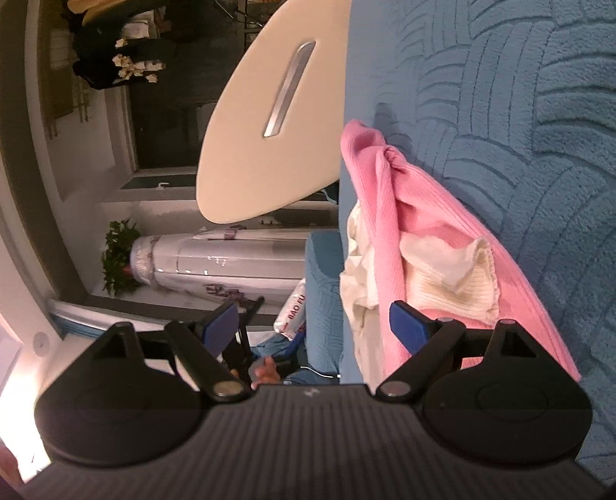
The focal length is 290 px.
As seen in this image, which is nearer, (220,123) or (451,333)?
(451,333)

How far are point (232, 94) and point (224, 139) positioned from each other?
17.1 cm

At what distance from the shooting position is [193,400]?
5.3 centimetres

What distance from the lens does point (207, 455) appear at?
3.9 cm

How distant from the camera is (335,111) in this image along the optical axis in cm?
85.4

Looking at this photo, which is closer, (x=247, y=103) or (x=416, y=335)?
(x=416, y=335)

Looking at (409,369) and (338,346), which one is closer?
(409,369)

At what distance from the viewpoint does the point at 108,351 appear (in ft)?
0.233

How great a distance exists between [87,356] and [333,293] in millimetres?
812

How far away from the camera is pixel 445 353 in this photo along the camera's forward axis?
76 mm

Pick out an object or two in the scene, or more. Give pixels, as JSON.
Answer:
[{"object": "pink-and-cream garment", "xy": [420, 246]}]

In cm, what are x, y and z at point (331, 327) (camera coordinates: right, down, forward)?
(5.0, 22.1, 86.2)

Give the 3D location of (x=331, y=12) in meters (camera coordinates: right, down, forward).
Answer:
(0.049, -0.728, 0.633)

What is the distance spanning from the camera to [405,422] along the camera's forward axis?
48 millimetres

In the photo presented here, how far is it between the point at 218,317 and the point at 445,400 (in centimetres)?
9.2

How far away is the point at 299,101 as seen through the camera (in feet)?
2.754

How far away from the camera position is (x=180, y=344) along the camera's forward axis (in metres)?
0.081

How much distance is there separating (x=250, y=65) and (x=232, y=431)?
3.213 ft
